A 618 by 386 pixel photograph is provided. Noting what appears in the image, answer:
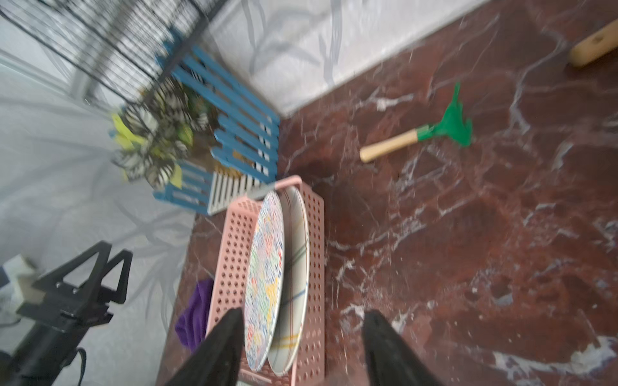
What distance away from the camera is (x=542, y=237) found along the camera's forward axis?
22.2 centimetres

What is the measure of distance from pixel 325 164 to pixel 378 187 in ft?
0.416

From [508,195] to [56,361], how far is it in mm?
581

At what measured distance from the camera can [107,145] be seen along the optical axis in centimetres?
66.0

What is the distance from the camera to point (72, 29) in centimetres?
45.9

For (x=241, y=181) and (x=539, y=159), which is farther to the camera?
(x=241, y=181)

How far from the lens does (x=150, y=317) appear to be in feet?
2.204

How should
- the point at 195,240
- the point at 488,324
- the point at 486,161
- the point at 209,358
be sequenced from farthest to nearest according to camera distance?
the point at 195,240 → the point at 486,161 → the point at 488,324 → the point at 209,358

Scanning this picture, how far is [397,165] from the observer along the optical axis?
0.346 meters

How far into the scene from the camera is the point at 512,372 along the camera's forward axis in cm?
20.6

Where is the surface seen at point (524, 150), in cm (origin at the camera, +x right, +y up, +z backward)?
(26.1, 4.8, -25.3)

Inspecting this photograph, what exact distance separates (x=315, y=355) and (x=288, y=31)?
54.2 centimetres

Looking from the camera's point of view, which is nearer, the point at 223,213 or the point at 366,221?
the point at 366,221

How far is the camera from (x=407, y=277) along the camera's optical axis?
28.7 centimetres

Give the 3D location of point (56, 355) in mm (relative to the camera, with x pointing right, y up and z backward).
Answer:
(-308, -189, -271)

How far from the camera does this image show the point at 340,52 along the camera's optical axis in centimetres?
46.6

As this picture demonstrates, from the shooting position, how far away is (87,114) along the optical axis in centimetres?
63.4

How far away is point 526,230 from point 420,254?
0.107m

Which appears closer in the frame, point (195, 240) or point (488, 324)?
point (488, 324)

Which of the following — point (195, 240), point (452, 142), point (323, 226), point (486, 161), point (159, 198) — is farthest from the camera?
point (195, 240)

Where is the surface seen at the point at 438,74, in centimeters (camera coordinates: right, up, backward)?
(22.1, 18.1, -35.1)

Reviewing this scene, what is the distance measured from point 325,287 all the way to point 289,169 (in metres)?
0.262

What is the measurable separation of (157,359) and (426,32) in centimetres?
104.0
